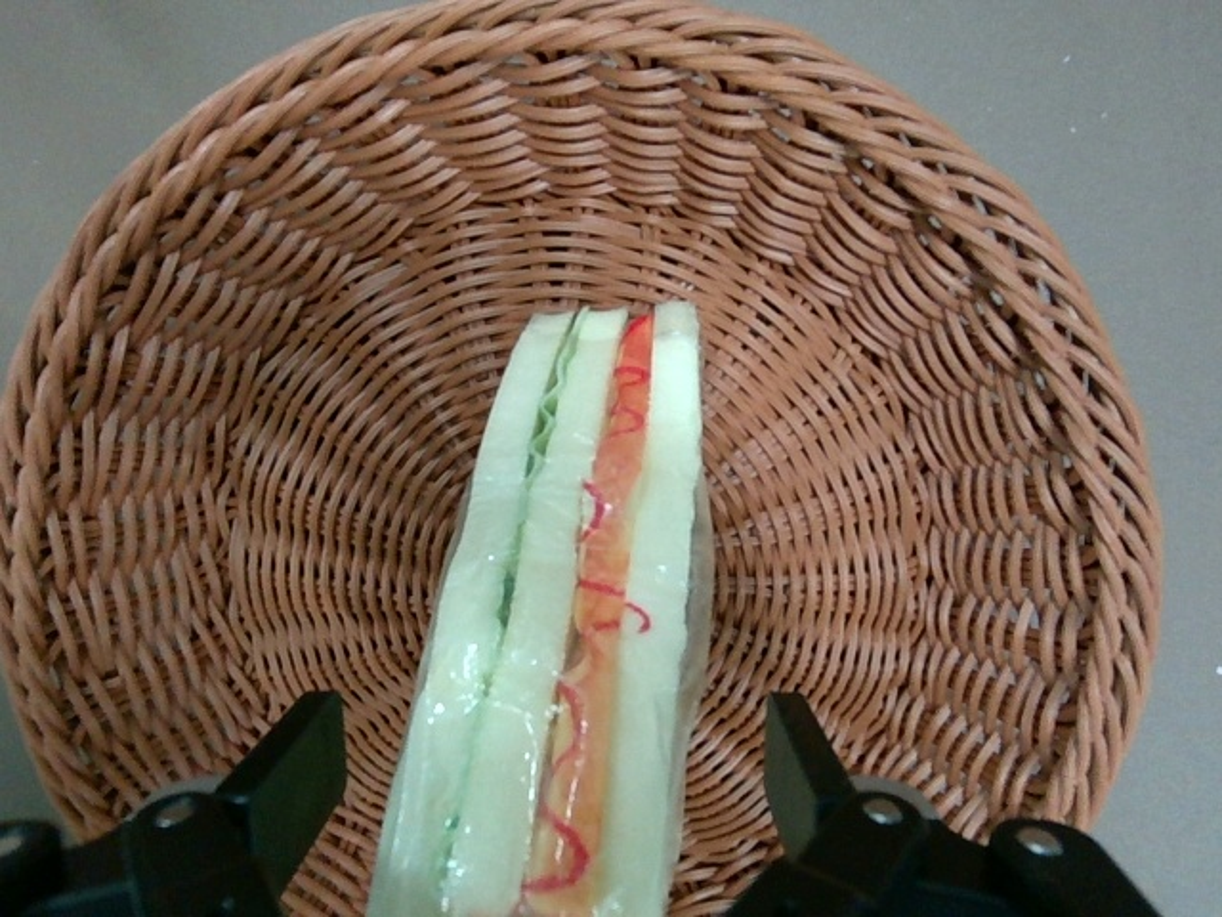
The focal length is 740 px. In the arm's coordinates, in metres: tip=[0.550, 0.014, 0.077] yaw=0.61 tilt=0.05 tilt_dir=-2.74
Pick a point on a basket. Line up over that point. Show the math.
Basket: pixel (917, 383)
Going straight down, the gripper lands at: (561, 705)
Error right in the picture ≈ 0.094 m
Error up in the picture ≈ 0.068 m
Picture right, in the arm's axes = (cos(yaw), sin(yaw)) = (cos(0.61), sin(0.61)) = (0.820, 0.573)
Picture up, in the arm's axes = (-sin(yaw), cos(yaw)) = (-0.573, 0.820)
Move = error right × picture right + error up × picture up = 0.094 × (0.820, 0.573) + 0.068 × (-0.573, 0.820) = (0.038, 0.110) m
Goal = tip + move = (0.550, 0.014) + (0.038, 0.110) = (0.588, 0.124) m
Distance to move = √(0.038² + 0.110²) = 0.116 m
Lined up before moving (within 0.02 m)? 0.116 ≥ 0.02, so no
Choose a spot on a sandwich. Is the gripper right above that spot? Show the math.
Sandwich: pixel (573, 631)
Going straight down, the gripper lands at: (561, 705)
Error right in the picture ≈ 0.005 m
Error up in the picture ≈ 0.025 m
Picture right, in the arm's axes = (cos(yaw), sin(yaw)) = (cos(0.61), sin(0.61)) = (0.820, 0.573)
Picture up, in the arm's axes = (-sin(yaw), cos(yaw)) = (-0.573, 0.820)
Move = error right × picture right + error up × picture up = 0.005 × (0.820, 0.573) + 0.025 × (-0.573, 0.820) = (-0.010, 0.023) m
Goal = tip + move = (0.550, 0.014) + (-0.010, 0.023) = (0.540, 0.037) m
Distance to move = √((-0.010)² + 0.023²) = 0.025 m
Lined up (within 0.02 m)? 0.025 ≥ 0.02, so no
